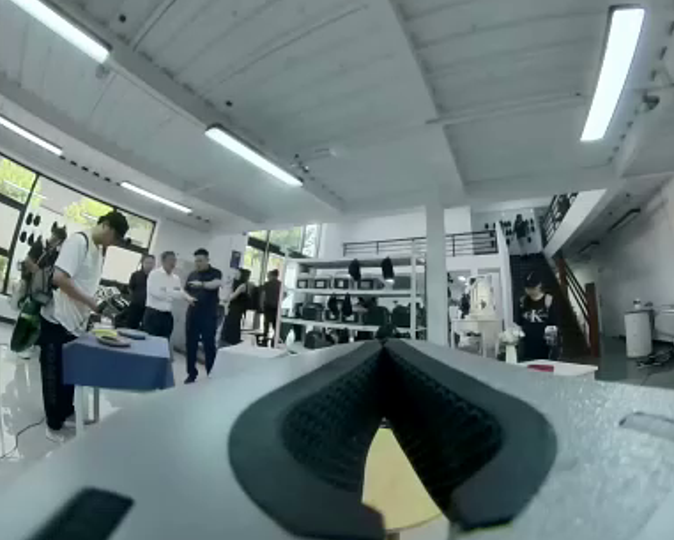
sensor-to-point at (271, 11) distance ... 1.19 meters.
the point at (600, 174) depth value ... 2.19 meters.
viewer distance to the point at (614, 146) ... 1.77 meters.
depth of the point at (538, 169) ... 2.55 meters.
viewer distance to the point at (457, 84) ... 1.58 meters.
camera-to-point at (492, 193) distance ... 2.97 meters.
3D dist the point at (492, 193) to the point at (538, 169) ... 0.68 meters.
